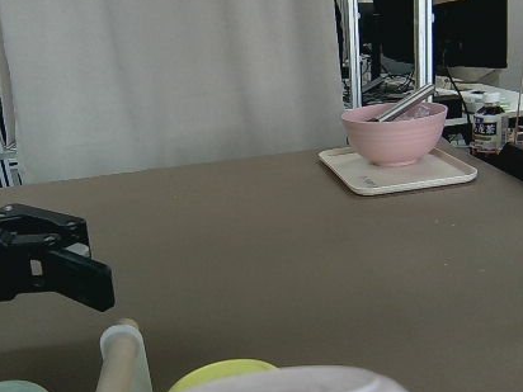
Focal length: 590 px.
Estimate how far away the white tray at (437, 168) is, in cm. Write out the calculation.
True size ≈ 25.8 cm
Opposite edges: (332, 170), (476, 172)
Size in pixels = sqrt((476 - 332)^2 + (172 - 170)^2) = 144 px
Distance from the camera = focal length * true size / size in pixels = 590 * 25.8 / 144 = 105.7 cm
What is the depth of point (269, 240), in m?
0.842
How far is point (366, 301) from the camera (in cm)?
64.1
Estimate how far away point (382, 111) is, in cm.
121.1
